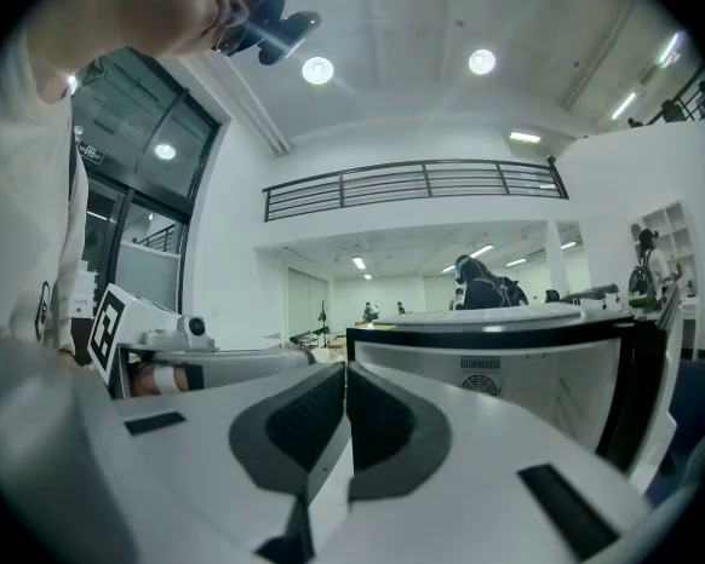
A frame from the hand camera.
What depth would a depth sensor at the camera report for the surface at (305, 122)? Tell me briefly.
Maybe 3.06 m.
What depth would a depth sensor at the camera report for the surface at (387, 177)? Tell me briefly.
Maybe 3.02 m.
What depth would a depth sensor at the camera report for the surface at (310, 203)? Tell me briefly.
Maybe 3.18 m.
